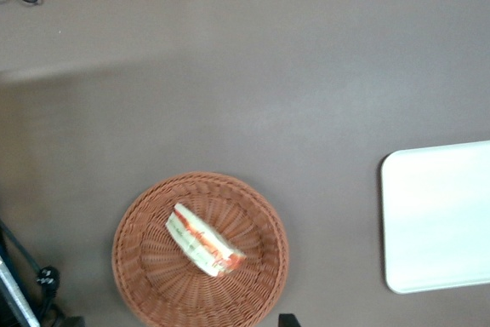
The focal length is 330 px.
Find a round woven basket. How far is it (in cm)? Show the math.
Position in the image: (190, 306)
Edges: (112, 257), (287, 257)
Size in pixels = 287 - 112 = 175 px
True size ≈ 29.2 cm
Distance from the camera = focal length · true size / size in pixels = 330 · 29.2 / 175 = 55.1 cm
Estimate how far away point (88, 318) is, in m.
0.617
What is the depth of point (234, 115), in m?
0.579
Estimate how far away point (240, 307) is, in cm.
59.6
